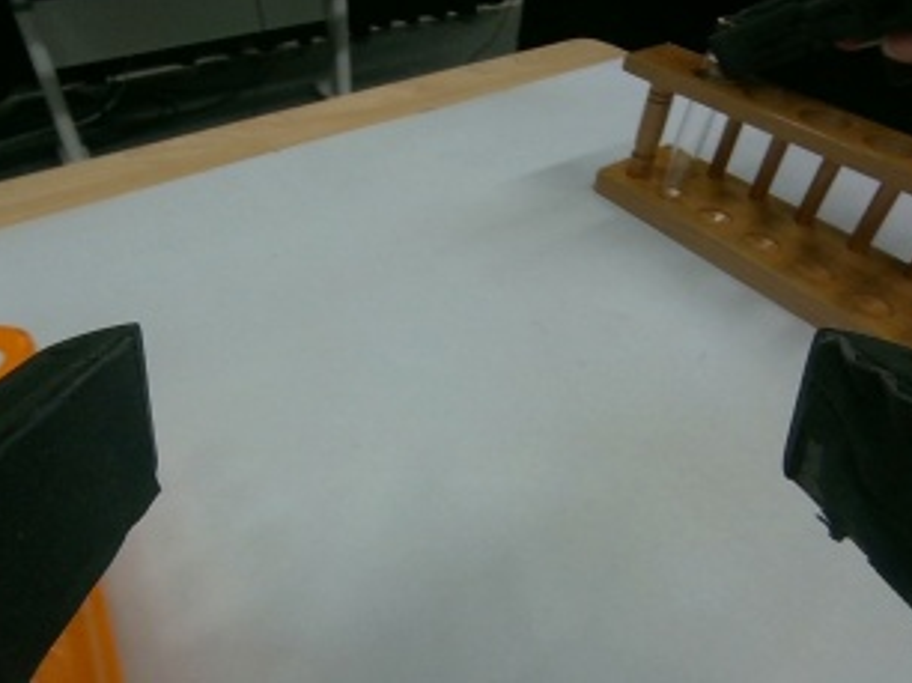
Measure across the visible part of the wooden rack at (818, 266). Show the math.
True size ≈ 9.1 cm
Edge pixels: (800, 313), (872, 123)
Size in pixels = √((872 - 800)² + (313 - 123)²) = 203 px
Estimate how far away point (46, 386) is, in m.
0.07
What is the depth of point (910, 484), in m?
0.07
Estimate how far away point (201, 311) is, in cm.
31.9
